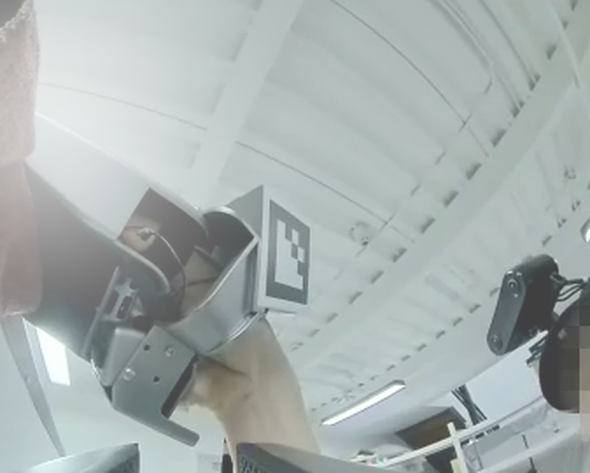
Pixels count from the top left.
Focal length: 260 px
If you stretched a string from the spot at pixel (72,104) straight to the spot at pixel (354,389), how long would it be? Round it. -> Roughly 163 in.
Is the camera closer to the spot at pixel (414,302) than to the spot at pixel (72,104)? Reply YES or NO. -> NO
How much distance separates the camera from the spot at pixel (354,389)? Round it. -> About 135 in from the camera.
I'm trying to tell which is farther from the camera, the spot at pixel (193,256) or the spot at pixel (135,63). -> the spot at pixel (135,63)
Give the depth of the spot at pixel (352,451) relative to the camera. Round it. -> 141 in or so.
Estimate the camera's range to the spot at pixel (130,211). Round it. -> It's roughly 4 in from the lens.
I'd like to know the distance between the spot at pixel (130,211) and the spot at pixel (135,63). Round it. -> roughly 46 in
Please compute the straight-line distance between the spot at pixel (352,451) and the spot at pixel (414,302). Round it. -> Best guess: 120 in.
